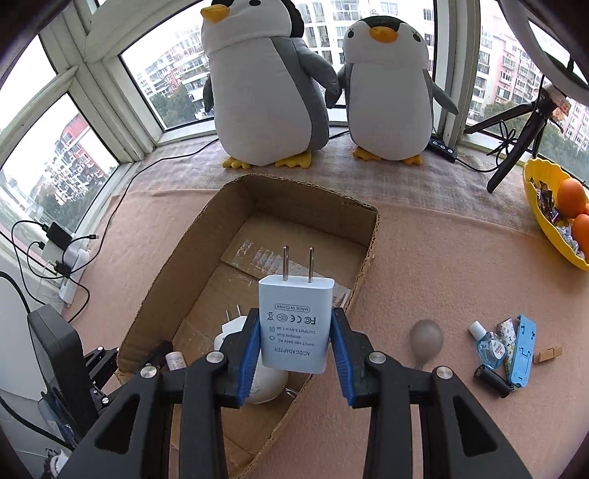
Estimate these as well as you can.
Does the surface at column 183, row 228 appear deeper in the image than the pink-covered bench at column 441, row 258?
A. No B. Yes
B

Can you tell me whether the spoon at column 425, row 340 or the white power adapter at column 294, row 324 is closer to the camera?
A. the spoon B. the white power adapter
B

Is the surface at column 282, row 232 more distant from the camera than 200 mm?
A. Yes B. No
A

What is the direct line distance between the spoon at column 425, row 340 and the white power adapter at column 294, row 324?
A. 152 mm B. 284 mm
A

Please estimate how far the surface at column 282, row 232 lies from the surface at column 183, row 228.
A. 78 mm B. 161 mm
B

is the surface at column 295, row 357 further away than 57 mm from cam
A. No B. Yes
B

